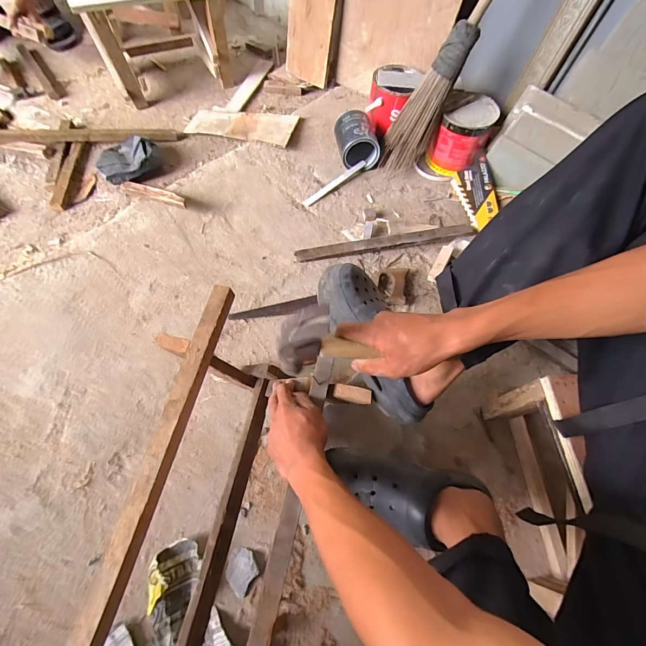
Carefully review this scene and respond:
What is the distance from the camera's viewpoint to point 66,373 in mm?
687

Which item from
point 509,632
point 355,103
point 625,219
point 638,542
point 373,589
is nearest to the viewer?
point 509,632

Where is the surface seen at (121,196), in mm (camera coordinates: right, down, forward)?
(-565, -352, 947)

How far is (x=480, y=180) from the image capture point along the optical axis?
91.8 cm

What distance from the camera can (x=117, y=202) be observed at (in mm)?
940

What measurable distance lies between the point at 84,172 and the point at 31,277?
38.9 centimetres

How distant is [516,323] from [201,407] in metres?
0.578

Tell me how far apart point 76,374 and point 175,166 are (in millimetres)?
655

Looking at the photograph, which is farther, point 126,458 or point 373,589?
point 126,458

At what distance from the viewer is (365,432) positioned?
531mm

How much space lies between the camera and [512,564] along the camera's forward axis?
1.133 feet

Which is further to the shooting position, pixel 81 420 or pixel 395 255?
pixel 395 255

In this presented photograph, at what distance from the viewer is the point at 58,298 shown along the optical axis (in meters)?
0.761

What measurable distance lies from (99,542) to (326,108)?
50.74 inches

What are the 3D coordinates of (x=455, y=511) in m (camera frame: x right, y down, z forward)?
(0.160, 0.227, 0.409)

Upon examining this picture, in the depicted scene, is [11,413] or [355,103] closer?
[11,413]

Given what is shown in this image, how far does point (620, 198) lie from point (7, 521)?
992mm

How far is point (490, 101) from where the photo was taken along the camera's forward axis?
934 millimetres

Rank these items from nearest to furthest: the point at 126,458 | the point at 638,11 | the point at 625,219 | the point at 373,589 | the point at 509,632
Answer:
the point at 509,632
the point at 373,589
the point at 625,219
the point at 126,458
the point at 638,11

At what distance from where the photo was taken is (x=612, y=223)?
36.6cm

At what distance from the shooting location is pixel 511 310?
32.7 cm

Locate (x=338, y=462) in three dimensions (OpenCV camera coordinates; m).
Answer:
(0.021, 0.187, 0.455)

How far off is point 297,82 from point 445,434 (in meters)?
1.259
